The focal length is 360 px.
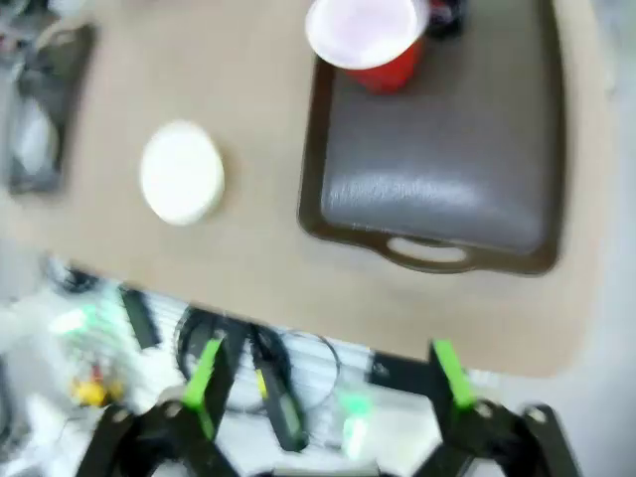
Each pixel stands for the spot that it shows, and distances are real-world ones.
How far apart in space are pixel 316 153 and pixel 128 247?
32.6 centimetres

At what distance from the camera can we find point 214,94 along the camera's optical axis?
1.435 ft

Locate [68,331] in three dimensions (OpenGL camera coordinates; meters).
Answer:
(-0.588, -0.196, -0.670)

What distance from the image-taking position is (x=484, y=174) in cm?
35.1

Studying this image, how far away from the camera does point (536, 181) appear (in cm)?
33.6

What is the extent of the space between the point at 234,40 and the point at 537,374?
22.49 inches

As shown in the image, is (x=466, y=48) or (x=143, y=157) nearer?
(x=466, y=48)

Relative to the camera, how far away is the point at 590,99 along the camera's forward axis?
0.31 m

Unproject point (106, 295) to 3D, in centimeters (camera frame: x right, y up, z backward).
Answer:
(-48.7, -11.1, -70.7)

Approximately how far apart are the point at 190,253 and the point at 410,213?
29.0cm

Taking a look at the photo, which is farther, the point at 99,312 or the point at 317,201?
the point at 99,312

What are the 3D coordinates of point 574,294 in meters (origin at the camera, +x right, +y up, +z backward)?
(0.283, -0.054, -0.334)

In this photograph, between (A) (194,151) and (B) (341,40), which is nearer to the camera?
(B) (341,40)

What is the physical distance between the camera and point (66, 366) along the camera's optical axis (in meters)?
0.73

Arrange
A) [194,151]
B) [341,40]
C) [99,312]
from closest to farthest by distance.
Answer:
[341,40]
[194,151]
[99,312]

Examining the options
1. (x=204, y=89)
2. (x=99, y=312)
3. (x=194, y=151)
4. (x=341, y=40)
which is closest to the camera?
(x=341, y=40)

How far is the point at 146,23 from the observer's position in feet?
1.54

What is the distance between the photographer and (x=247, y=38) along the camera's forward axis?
41.8 centimetres

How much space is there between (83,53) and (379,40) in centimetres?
58.8

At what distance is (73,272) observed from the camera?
0.69 m

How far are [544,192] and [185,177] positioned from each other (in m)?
0.41

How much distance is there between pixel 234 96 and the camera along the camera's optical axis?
42.9cm

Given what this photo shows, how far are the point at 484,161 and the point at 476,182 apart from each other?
0.03m
